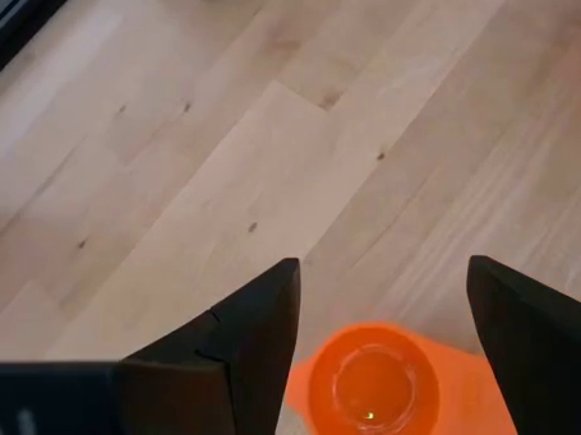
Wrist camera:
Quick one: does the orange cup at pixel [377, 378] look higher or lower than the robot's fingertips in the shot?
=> Lower.
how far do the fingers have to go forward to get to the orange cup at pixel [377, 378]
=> 58 mm.
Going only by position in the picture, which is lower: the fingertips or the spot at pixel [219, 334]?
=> The spot at pixel [219, 334].
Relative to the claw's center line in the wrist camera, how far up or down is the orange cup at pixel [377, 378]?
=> 84 mm down.
